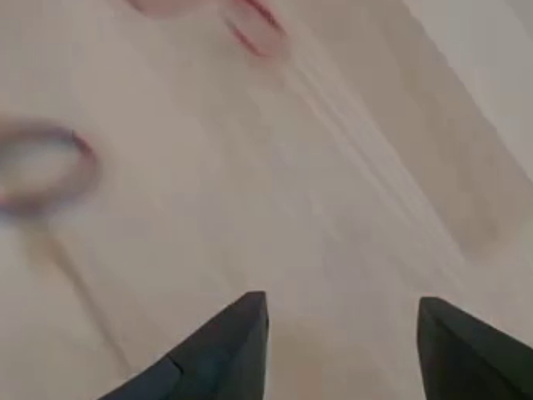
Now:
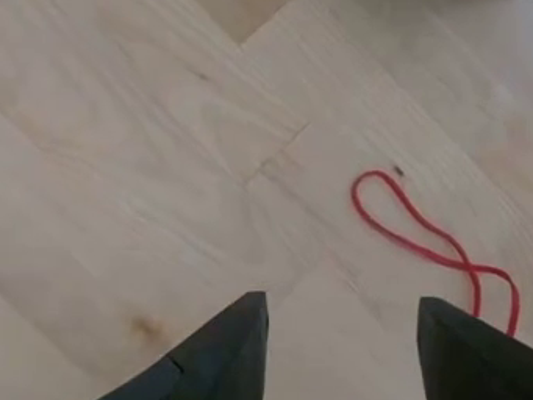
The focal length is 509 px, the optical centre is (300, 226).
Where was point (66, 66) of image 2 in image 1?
[306, 262]
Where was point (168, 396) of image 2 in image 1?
on the gripper
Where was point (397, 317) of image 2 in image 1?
out of view
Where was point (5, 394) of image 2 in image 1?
out of view
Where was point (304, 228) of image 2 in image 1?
out of view
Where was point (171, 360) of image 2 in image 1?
on the gripper
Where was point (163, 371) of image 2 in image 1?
on the gripper
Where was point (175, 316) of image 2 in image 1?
out of view
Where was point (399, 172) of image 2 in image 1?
out of view
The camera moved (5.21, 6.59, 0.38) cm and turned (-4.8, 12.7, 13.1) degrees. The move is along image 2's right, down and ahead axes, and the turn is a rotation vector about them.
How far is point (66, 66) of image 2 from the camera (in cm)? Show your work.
In image 1: (306, 262)
Lens distortion: small
Corrected for the turn = (306, 262) rotated by (4.8, -12.7, -13.1) degrees = (196, 231)
Shift in y = 231 - 66 = 165 px
Pixels from centre = 231 - 226 = 5 px
Depth = (focal length · move down - pixels from centre · move ahead) / shift = (509 · 6.59 - 5 · 0.38) / 165 = (3354.31 - 1.9) / 165 = 3352.41 / 165 = 20.3 cm
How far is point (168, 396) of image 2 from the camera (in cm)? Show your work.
In image 1: it moves with the camera, so can't triangulate
Depth by eye ≈ 6.2 cm
